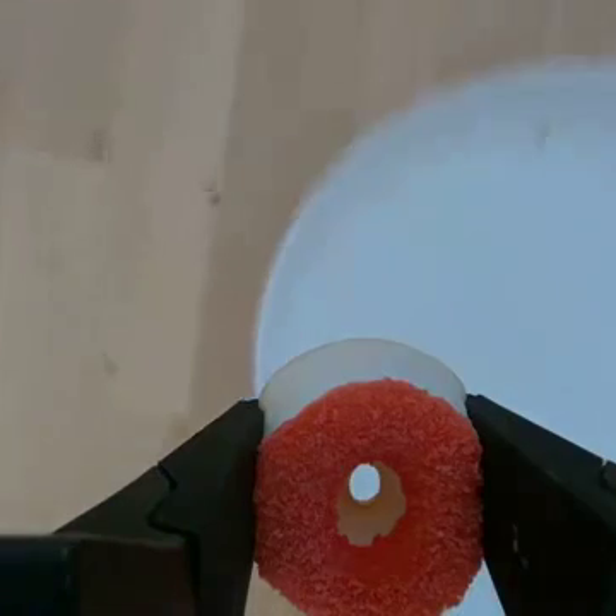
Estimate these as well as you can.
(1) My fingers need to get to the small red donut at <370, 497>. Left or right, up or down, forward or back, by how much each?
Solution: right by 0.1 centimeters, down by 0.4 centimeters, back by 2.2 centimeters
